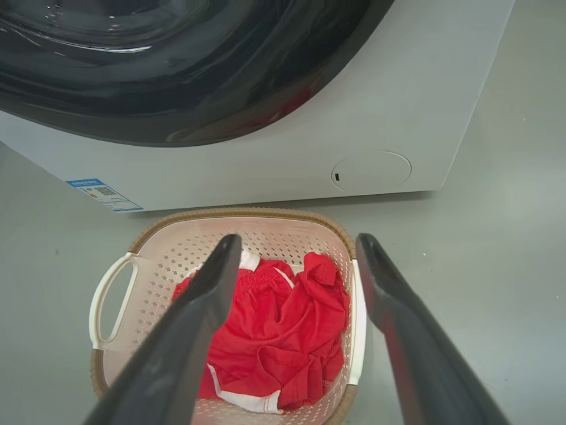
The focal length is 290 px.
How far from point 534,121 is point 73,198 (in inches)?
39.26

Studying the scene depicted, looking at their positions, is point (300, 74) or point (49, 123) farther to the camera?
point (49, 123)

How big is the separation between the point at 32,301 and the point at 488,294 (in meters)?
0.852

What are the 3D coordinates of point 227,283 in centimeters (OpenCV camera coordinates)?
(-1.8, 2.4, 9.6)

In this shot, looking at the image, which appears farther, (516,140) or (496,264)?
(516,140)

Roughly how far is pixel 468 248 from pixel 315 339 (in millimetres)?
259

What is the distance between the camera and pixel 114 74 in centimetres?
28.6

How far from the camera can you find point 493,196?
0.426 meters

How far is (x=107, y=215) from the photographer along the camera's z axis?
680 millimetres

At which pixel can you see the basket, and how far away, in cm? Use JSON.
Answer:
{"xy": [249, 212], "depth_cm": 35.9}

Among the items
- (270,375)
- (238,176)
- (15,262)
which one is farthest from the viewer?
(15,262)

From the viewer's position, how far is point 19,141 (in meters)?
0.422

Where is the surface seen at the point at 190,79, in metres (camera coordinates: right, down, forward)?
(-0.080, -0.115, 0.270)

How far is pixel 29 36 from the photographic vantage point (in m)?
0.285

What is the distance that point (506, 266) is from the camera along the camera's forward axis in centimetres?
37.1

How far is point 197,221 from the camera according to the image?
387mm

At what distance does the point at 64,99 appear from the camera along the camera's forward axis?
309 millimetres

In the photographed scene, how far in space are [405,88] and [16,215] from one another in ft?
3.206
